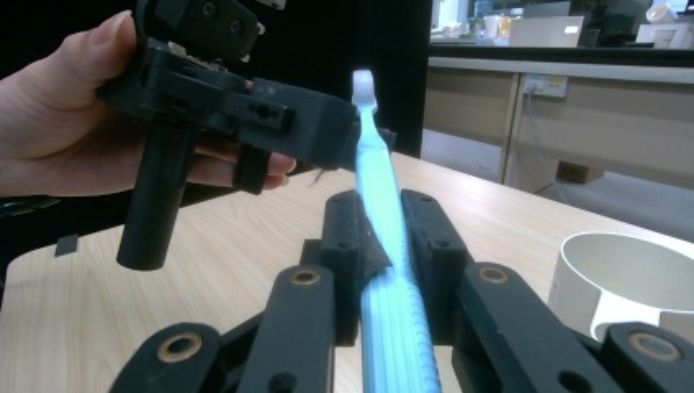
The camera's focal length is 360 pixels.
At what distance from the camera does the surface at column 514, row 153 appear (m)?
1.60 metres.
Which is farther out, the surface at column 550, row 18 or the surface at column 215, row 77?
The surface at column 550, row 18.
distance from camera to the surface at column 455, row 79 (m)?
1.72 metres.
